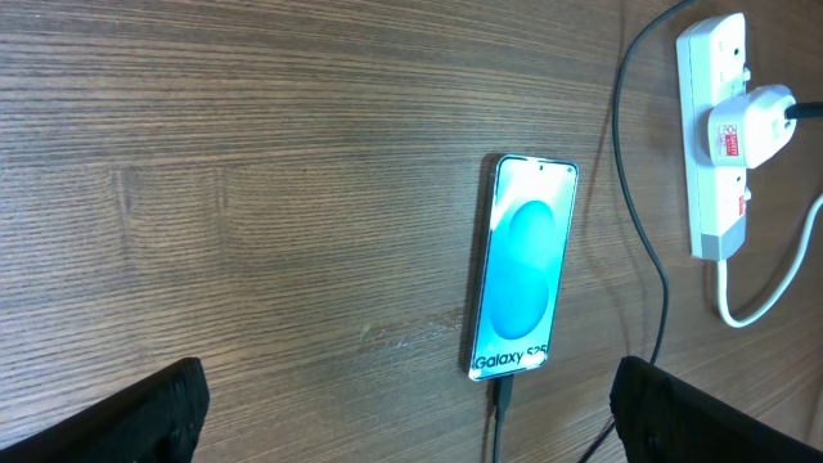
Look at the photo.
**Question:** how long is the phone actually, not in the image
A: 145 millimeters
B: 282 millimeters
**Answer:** A

